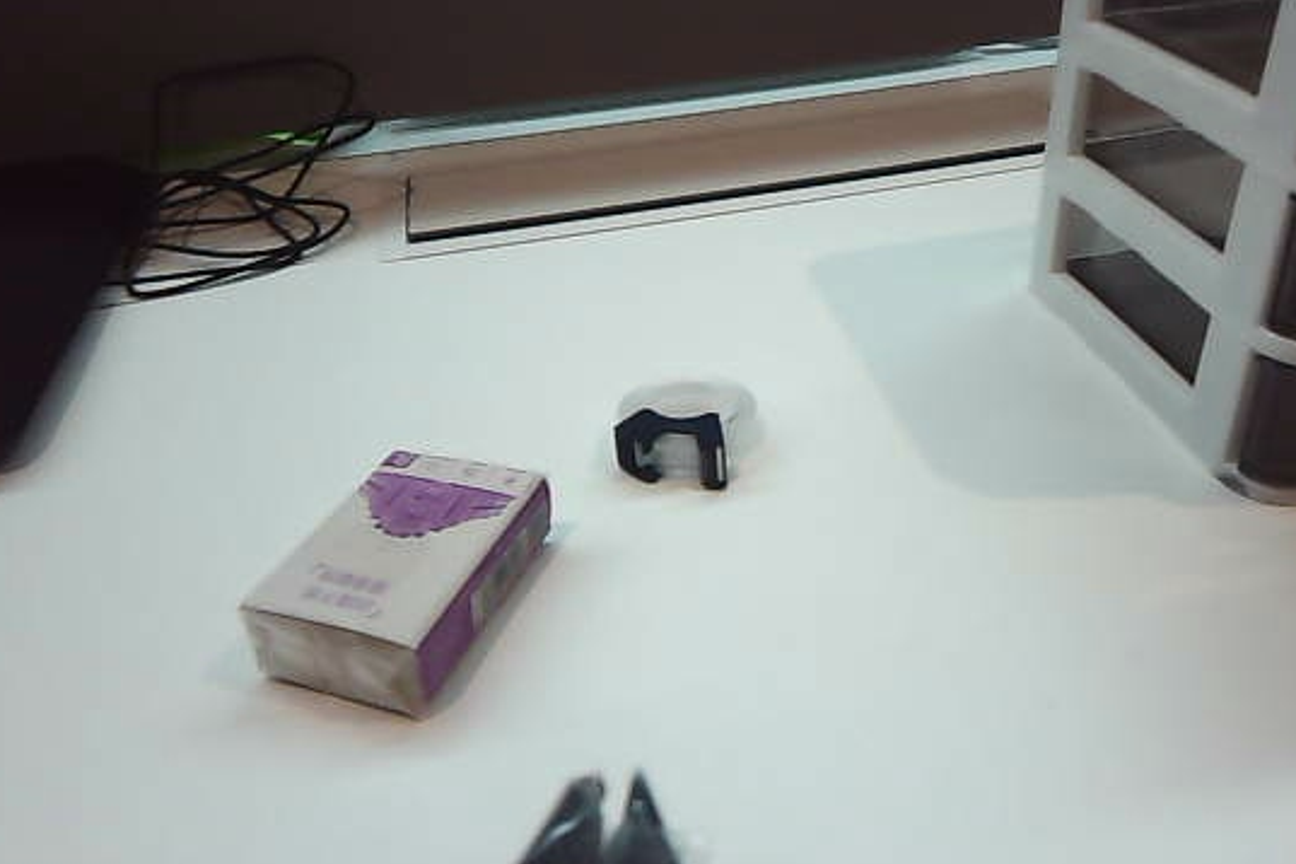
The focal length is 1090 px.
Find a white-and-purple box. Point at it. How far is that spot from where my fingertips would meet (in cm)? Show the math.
Where the fingertips would meet: pixel (613, 823), depth: about 9.5 cm
White-and-purple box: pixel (375, 609), depth: about 28.2 cm
Ahead = object depth - fingertip depth = 28.2 - 9.5 = 18.7 cm
Right of the fingertips: about -7.9 cm
Down from the fingertips: about 2.0 cm
Straight-line distance = sqrt(ahead^2 + right^2 + down^2) = sqrt(18.7^2 + (-7.9)^2 + 2.0^2) = 20.4 cm
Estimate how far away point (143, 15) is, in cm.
58.2
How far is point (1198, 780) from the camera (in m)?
0.257
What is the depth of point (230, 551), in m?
0.348
